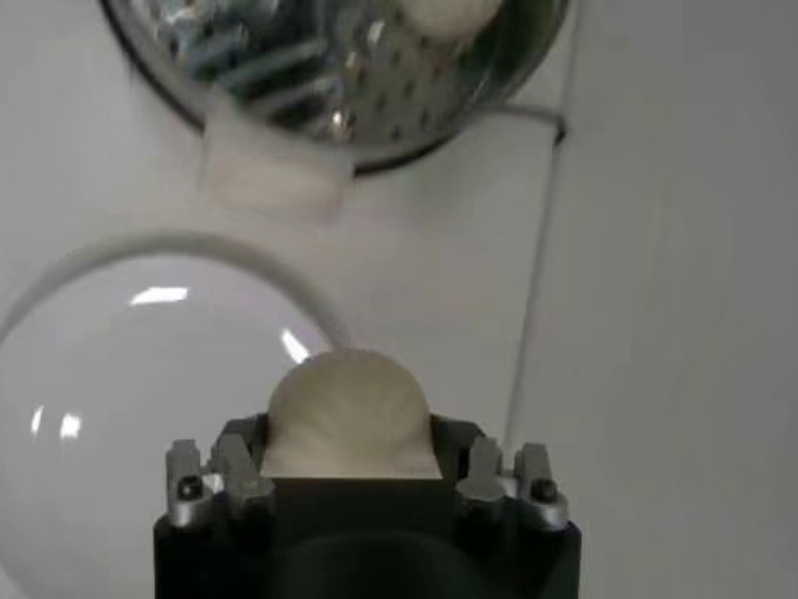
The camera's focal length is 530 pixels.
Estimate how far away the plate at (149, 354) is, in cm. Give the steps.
True size: about 31.2 cm
Edges: (3, 568), (223, 263)
Apparent size = sqrt((223 - 3)^2 + (568 - 263)^2) = 376 px
Depth = focal length * true size / apparent size = 530 * 31.2 / 376 = 44.0 cm
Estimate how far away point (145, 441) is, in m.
0.47
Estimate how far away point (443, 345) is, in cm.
54.3
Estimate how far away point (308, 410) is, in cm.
21.0
